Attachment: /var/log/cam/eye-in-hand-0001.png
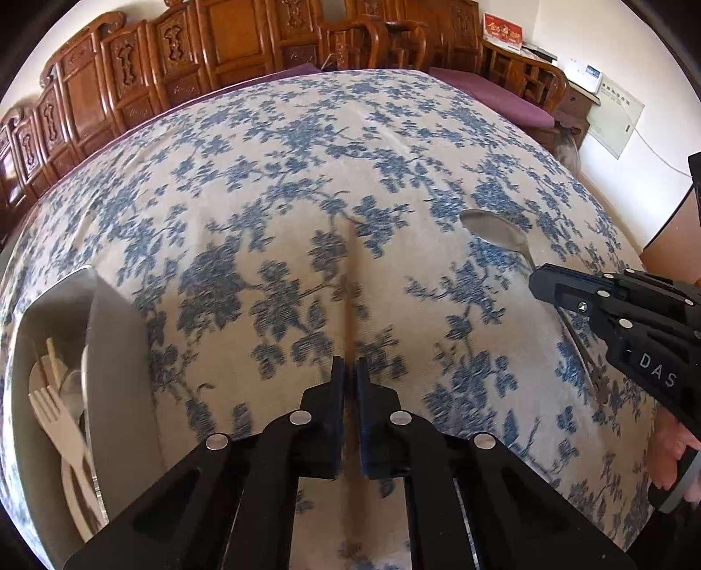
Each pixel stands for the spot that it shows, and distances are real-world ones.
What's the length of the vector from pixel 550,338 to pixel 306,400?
about 0.152 metres

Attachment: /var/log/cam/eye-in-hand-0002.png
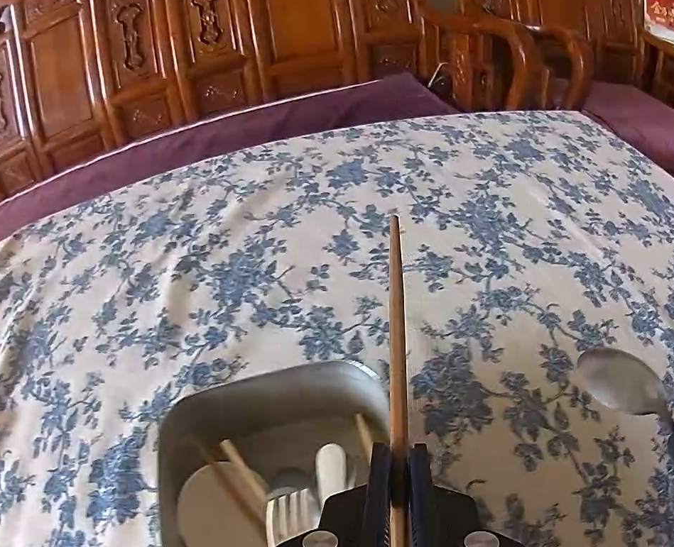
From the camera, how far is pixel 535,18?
about 1.109 metres

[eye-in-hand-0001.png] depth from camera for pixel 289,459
about 0.065 metres

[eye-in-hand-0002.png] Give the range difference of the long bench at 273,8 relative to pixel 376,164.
about 0.531 metres

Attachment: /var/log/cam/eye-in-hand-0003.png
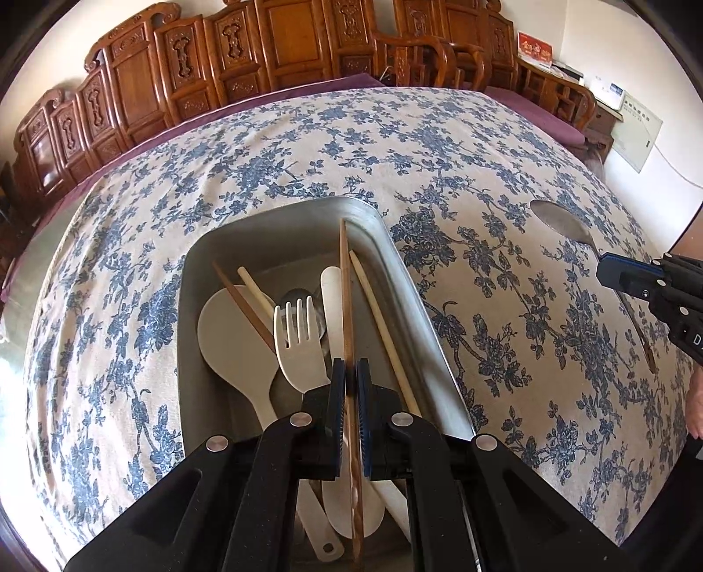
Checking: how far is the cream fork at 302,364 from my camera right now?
about 0.134 metres

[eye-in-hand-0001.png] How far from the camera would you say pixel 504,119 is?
about 0.311 metres

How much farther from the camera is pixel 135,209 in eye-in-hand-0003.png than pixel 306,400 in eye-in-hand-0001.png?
0.181 metres

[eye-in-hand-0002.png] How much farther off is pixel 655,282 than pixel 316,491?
about 0.117 metres

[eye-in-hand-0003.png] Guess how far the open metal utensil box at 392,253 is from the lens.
about 0.145 metres

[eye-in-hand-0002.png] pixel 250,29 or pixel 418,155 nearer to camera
pixel 418,155

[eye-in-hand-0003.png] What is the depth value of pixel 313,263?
about 0.196 metres

